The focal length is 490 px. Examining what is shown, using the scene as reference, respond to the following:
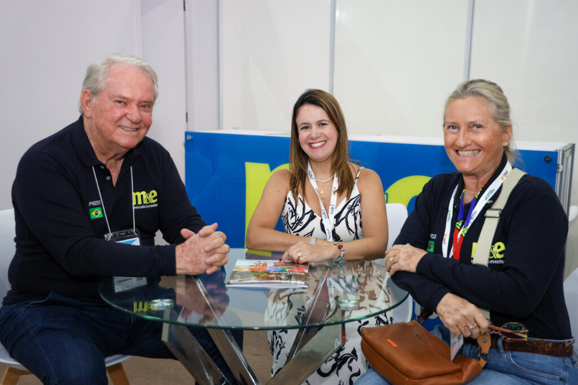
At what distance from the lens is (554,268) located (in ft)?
5.33

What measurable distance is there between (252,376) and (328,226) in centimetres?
85

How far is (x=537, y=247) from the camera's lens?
5.29 ft

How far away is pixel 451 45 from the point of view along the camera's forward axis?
14.5 ft

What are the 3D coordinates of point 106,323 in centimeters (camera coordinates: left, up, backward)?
(75, -54, -202)

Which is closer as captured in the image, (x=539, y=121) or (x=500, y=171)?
(x=500, y=171)

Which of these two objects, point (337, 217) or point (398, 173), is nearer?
point (337, 217)

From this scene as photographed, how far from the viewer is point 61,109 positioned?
3811 millimetres

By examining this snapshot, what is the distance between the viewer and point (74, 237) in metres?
1.85

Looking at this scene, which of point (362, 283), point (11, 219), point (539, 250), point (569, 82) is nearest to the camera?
point (539, 250)

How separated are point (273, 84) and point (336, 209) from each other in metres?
3.10

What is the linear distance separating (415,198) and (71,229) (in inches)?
86.9

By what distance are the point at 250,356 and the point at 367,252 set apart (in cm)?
140

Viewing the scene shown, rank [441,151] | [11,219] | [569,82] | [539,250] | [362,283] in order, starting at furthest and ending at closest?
[569,82], [441,151], [11,219], [362,283], [539,250]

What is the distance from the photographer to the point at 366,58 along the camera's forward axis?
480 cm

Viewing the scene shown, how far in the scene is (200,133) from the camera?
4043 mm

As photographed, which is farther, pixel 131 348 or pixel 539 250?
pixel 131 348

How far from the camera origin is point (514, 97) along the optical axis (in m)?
4.29

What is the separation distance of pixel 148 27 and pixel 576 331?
177 inches

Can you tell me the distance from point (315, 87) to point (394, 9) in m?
1.09

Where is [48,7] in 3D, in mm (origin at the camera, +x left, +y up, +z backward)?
(1797, 1385, -3664)

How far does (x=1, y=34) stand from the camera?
337 centimetres

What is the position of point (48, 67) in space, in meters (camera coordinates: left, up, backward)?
(1.81, 0.95, -3.70)
